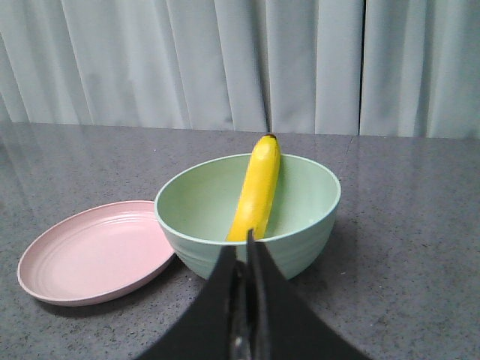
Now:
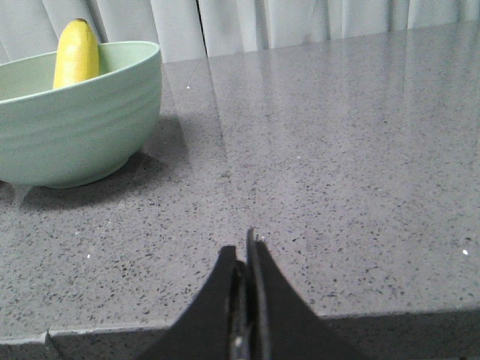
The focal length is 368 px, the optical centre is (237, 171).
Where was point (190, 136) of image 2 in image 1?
[345, 252]
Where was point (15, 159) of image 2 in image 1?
hidden
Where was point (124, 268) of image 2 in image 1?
out of view
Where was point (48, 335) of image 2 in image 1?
out of view
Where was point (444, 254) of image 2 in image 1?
out of view
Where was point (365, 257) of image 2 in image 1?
out of view
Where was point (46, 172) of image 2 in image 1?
hidden
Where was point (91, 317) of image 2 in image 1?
out of view
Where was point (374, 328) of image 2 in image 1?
out of view
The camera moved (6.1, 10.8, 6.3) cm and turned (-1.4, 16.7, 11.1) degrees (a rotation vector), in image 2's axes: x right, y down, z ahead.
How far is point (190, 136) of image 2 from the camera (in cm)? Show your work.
In image 1: (345, 252)
Lens distortion: small
With the camera's turn undone = (345, 252) rotated by (1.4, -16.7, -11.1) degrees = (247, 228)
Shift in y = 228 − 136 = 92 px
Pixels from centre = 228 − 171 = 57 px
Depth = (focal length × move down − pixels from centre × move ahead) / shift = (368 × 10.8 − 57 × 6.3) / 92 = (3974.4 − 359.1) / 92 = 3615.3 / 92 = 39.3 cm
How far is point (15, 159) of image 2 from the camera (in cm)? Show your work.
In image 1: hidden, so can't triangulate
Depth ≈ 26.9 cm
